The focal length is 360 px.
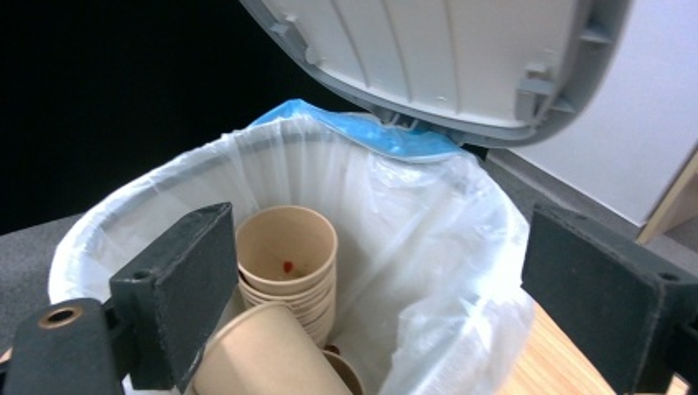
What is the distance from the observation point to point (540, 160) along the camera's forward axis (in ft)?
5.133

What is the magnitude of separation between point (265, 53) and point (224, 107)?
0.553 ft

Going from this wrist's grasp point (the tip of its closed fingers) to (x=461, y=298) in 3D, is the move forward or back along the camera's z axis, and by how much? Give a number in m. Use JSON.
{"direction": "forward", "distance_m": 0.030}

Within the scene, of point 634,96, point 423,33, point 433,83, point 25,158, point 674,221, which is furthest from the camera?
point 674,221

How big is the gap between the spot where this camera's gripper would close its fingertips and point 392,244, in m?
0.162

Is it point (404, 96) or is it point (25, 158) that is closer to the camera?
point (404, 96)

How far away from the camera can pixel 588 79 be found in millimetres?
130

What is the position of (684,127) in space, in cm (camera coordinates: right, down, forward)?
(104.7, -22.1, 110.3)

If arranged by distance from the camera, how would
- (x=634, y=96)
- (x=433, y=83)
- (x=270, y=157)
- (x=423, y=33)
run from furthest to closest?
(x=634, y=96) > (x=270, y=157) > (x=433, y=83) > (x=423, y=33)

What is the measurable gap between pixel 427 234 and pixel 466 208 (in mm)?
43

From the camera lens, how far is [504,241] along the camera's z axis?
162 millimetres

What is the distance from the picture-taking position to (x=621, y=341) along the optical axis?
67mm

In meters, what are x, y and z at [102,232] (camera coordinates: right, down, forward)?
(-0.123, 0.017, 0.178)

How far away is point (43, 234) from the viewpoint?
4.514 feet

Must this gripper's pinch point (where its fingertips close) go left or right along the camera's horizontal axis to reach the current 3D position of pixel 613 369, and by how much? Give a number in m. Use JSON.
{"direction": "right", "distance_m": 0.043}

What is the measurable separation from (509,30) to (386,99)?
0.349ft

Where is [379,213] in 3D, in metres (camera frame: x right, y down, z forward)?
(0.024, 0.011, 0.265)

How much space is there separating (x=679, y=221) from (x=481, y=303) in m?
1.735

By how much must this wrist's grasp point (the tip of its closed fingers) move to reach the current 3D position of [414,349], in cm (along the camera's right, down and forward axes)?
(1.7, 5.0, 2.5)

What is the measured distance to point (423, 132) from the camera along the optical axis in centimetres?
22.8

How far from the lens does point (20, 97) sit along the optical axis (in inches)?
28.01

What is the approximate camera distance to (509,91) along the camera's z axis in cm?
16.7

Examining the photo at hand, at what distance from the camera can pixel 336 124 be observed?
0.256 metres

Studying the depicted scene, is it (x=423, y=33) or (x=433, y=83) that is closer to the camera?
(x=423, y=33)

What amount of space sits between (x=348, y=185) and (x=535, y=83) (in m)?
0.166

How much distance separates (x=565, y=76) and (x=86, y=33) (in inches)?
33.97

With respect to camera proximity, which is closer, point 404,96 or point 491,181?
point 491,181
